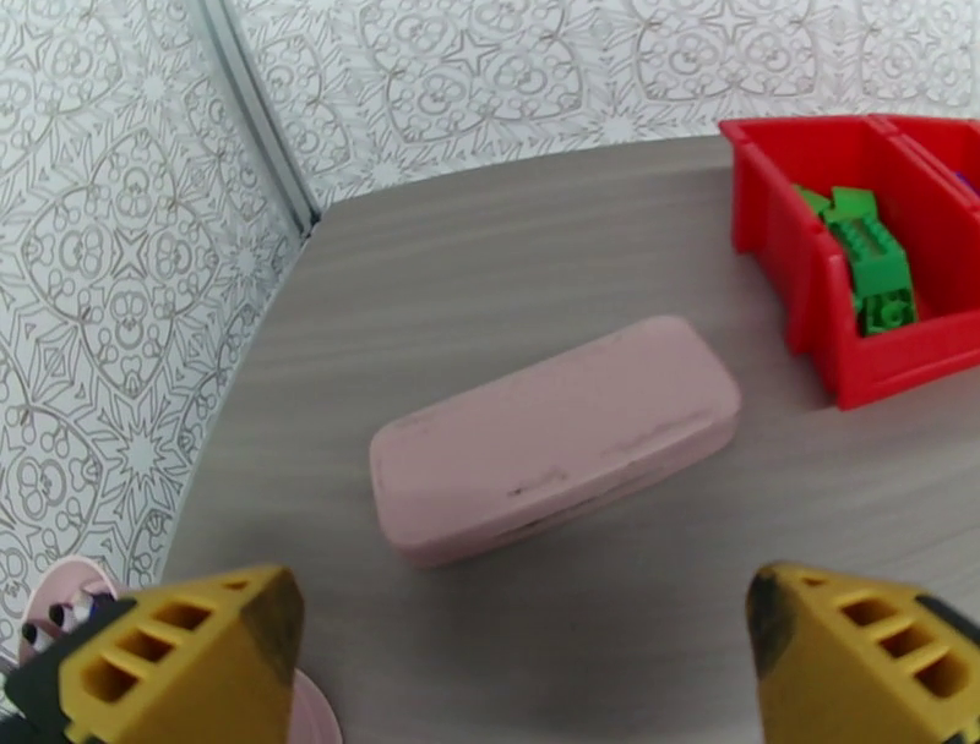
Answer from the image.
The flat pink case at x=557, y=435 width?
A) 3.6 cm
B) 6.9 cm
B) 6.9 cm
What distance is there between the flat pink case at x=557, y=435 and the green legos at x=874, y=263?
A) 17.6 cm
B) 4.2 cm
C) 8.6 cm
A) 17.6 cm
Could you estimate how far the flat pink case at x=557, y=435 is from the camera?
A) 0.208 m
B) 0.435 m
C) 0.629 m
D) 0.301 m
A) 0.208 m
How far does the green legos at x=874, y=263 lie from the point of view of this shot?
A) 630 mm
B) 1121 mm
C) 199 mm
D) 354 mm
C) 199 mm
